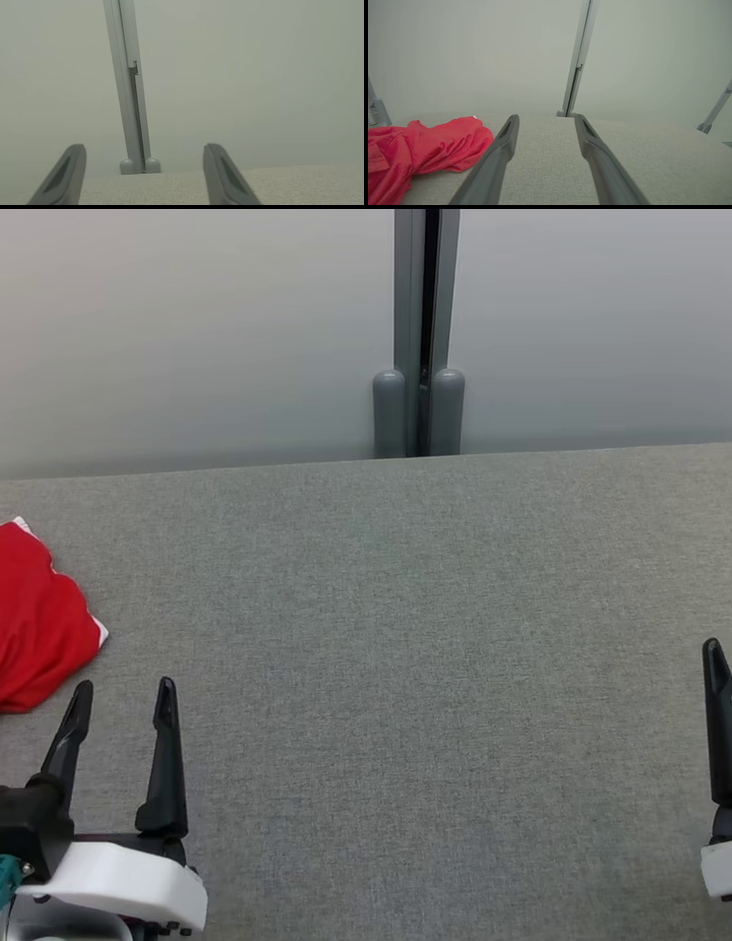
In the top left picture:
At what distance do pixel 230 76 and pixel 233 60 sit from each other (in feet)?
0.12

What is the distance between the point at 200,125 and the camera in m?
0.75

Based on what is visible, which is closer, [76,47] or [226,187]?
[226,187]

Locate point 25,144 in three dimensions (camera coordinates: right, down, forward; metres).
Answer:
(-0.430, 0.114, 0.746)

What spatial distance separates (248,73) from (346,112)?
25.3cm

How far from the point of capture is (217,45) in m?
0.70

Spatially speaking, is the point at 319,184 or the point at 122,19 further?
the point at 122,19

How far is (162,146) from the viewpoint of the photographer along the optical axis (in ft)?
2.50

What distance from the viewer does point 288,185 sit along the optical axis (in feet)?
1.30

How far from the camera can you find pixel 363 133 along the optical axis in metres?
0.76

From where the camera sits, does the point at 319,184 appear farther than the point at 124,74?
No

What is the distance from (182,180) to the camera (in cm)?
43.4

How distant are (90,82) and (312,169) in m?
0.52

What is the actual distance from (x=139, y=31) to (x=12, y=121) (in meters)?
0.41

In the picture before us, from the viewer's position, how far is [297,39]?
69.6 cm

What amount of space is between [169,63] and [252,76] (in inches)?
7.64

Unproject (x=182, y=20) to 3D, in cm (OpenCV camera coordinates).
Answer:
(-0.2, -18.4, 68.0)

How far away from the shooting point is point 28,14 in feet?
2.16

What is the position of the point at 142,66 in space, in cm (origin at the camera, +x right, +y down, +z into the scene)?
(-9.5, -8.7, 70.5)

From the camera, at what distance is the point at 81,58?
0.69 meters

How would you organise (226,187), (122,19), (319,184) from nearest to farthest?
(226,187), (319,184), (122,19)

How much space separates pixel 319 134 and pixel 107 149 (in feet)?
1.75

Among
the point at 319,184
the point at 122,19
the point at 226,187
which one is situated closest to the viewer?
the point at 226,187
